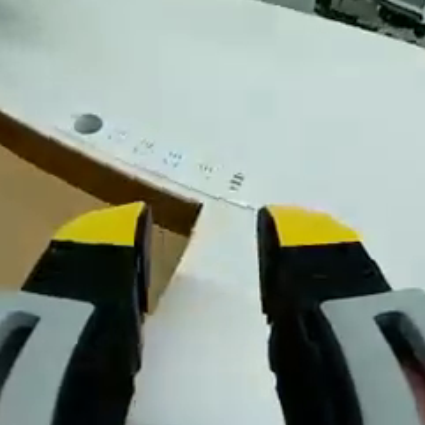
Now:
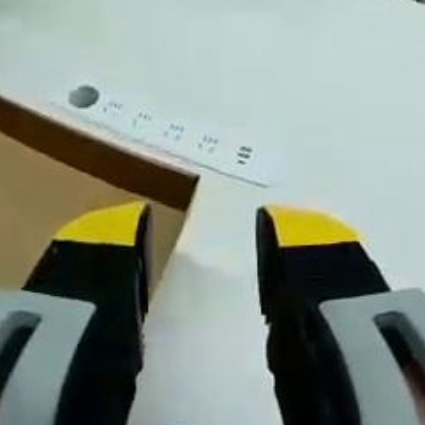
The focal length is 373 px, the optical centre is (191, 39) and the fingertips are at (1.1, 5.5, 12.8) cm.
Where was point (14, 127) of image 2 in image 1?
[24, 148]
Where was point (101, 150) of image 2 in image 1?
[104, 173]
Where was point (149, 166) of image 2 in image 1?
[149, 191]
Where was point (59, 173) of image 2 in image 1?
[65, 193]
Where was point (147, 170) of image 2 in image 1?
[148, 194]
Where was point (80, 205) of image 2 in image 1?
[80, 209]
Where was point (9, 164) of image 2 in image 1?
[19, 183]
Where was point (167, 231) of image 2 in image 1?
[169, 251]
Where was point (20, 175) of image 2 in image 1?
[32, 188]
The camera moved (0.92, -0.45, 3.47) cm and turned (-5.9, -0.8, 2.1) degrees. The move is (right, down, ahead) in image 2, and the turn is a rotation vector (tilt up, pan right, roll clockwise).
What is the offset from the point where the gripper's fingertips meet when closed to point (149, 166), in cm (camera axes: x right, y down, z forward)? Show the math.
In image 1: (149, 191)
Lens distortion: too large to triangulate
Estimated depth ≈ 26.8 cm
Right of the camera ≈ -3.2 cm
Down from the camera ≈ 9.6 cm
From the fingertips = (right, down, depth) - fingertips = (-3.2, 9.6, 26.8) - (1.1, 5.5, 12.8) = (-4.3, 4.1, 14.0) cm
Between the fingers? no
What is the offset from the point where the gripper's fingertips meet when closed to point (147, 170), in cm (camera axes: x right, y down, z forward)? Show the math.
In image 1: (148, 194)
Lens distortion: too large to triangulate
Estimated depth ≈ 27.0 cm
Right of the camera ≈ -3.3 cm
Down from the camera ≈ 10.0 cm
From the fingertips = (right, down, depth) - fingertips = (-3.3, 10.0, 27.0) - (1.1, 5.5, 12.8) = (-4.4, 4.5, 14.2) cm
Between the fingers? no
